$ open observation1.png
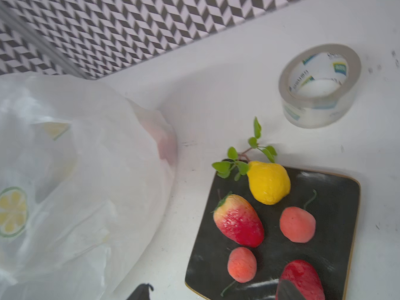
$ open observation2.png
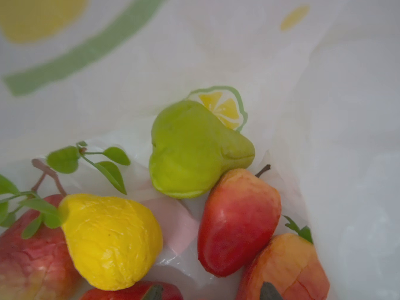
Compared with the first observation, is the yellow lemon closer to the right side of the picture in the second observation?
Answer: No.
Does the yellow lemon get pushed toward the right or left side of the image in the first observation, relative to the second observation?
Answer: Right.
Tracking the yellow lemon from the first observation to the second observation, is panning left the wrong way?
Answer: No.
